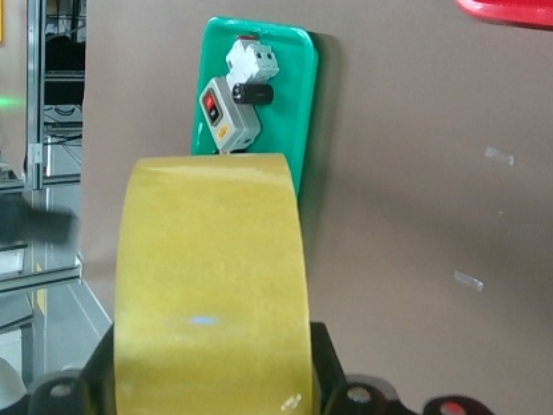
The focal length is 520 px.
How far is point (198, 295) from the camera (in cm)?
12.4
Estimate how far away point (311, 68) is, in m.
0.647
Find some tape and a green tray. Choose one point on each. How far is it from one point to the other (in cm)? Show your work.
Tape: pixel (212, 343), depth ≈ 12.1 cm
Green tray: pixel (286, 117), depth ≈ 70.9 cm
Gap in the image plane ≈ 11.3 cm
Depth gap = 70.9 - 12.1 = 58.8 cm
Distance = √(gap in the image plane² + depth gap²) = √(11.3² + 58.8²) = 59.9 cm
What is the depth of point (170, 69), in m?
0.982
